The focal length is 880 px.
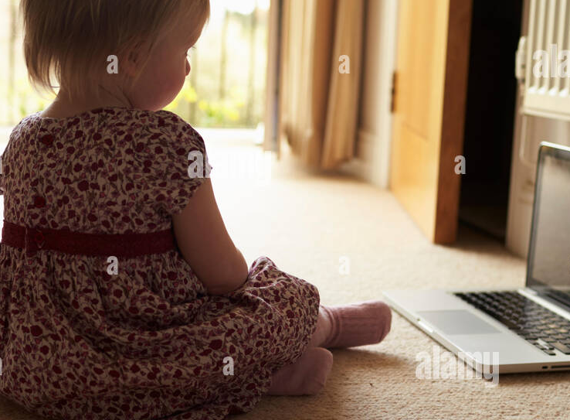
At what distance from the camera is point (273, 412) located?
1.02 meters

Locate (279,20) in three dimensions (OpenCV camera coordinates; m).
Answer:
(-0.02, -0.67, 3.09)

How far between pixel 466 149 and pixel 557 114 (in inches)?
38.8

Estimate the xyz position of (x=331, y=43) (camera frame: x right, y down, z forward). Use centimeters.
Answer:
(15, -55, 294)

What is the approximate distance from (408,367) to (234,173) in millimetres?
1778

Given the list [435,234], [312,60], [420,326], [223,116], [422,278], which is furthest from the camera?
[223,116]

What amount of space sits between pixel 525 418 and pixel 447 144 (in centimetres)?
98

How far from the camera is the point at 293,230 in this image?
81.7 inches

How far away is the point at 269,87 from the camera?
3.08m

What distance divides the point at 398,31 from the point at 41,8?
5.84 ft

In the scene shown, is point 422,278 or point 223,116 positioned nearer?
point 422,278

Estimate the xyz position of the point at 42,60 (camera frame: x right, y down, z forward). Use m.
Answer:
(-0.28, -0.17, 1.01)

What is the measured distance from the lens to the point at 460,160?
6.38 feet

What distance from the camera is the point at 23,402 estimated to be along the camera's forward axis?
97 centimetres

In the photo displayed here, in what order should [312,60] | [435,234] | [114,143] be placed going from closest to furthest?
[114,143]
[435,234]
[312,60]

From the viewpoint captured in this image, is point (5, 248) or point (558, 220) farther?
point (558, 220)

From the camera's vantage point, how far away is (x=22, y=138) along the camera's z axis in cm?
102

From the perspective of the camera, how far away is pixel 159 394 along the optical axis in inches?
37.8

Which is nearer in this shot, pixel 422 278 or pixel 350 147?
pixel 422 278

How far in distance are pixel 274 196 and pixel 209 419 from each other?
1.56 meters

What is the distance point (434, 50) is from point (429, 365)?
3.34ft

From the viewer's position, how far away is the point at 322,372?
109 cm

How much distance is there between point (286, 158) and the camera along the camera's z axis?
304cm
